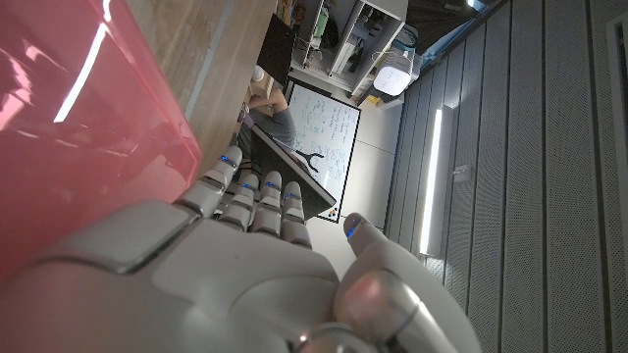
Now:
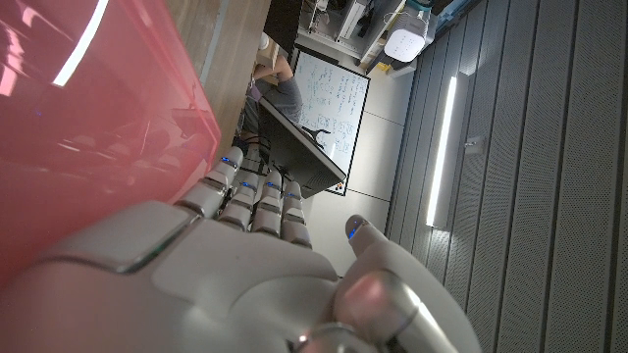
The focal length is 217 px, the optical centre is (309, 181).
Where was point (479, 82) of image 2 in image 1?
[463, 115]
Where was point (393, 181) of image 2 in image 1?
[386, 208]
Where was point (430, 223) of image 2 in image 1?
[424, 250]
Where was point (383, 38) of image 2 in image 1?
[372, 74]
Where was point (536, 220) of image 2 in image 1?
[527, 247]
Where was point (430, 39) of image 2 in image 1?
[415, 76]
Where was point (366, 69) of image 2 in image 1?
[357, 101]
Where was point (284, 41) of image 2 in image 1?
[278, 74]
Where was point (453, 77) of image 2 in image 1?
[439, 110]
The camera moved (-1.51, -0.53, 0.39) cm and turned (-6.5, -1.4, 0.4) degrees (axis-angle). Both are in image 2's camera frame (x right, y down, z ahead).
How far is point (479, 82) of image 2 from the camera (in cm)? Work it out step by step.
In image 1: (463, 115)
Lens distortion: small, but non-square pixels can throw off triangulation
Depth by eye ≈ 175.6 cm
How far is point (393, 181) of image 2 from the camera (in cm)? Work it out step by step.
In image 1: (386, 208)
Lens distortion: small
With the camera's turn undone = (386, 208) rotated by (6.5, 1.4, -0.4) degrees = (392, 183)
Parallax in y = 183 − 181 = 2 px, too small to triangulate
Depth by eye ≈ 253.3 cm
